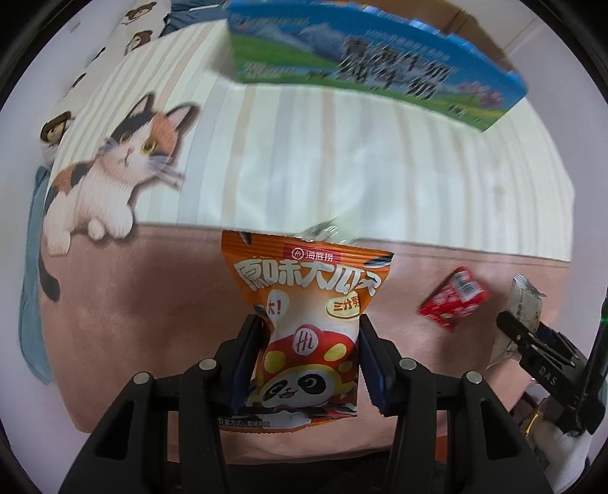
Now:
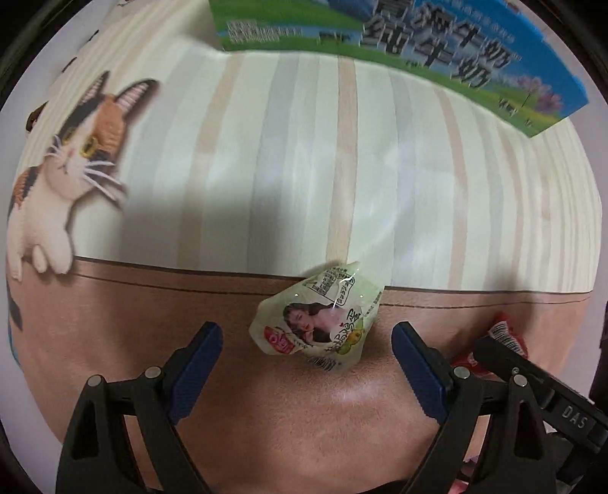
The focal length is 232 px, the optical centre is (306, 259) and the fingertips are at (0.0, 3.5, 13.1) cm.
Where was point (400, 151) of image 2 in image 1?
[365, 150]
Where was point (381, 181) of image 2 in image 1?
[352, 171]
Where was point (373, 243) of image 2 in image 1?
[346, 215]
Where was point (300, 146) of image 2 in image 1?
[299, 150]
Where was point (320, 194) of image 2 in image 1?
[312, 182]
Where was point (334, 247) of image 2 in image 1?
[321, 218]
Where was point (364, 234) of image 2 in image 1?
[341, 208]
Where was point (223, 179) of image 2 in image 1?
[250, 173]
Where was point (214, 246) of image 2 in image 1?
[245, 215]
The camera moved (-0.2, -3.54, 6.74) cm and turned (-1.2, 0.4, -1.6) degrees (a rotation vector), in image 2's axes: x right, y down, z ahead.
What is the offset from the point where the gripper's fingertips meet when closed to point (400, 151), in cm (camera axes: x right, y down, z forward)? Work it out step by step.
Match in image 1: (365, 150)
Lens distortion: too large to triangulate
Estimated depth ≈ 12.0 cm
Right of the camera ≈ 5.6 cm
Down from the camera ≈ -6.4 cm
Offset = (right, down, depth) − fingertips = (5.6, -6.4, 12.0) − (0.0, 3.5, 13.1) = (5.6, -9.9, -1.1) cm
Would closing now pinch that exact spot? no
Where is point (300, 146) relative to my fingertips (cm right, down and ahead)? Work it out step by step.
Match in image 1: (299, 150)
Lens distortion: small
With the camera's turn undone = (299, 150) rotated by (1.2, -0.4, 1.6) degrees = (300, 144)
Parallax in y = 144 − 146 = -2 px, too small to triangulate
Estimated depth ≈ 11.6 cm
Right of the camera ≈ -0.3 cm
Down from the camera ≈ -6.2 cm
Offset = (right, down, depth) − fingertips = (-0.3, -6.2, 11.6) − (0.0, 3.5, 13.1) = (-0.3, -9.7, -1.5) cm
Would closing now pinch that exact spot? no
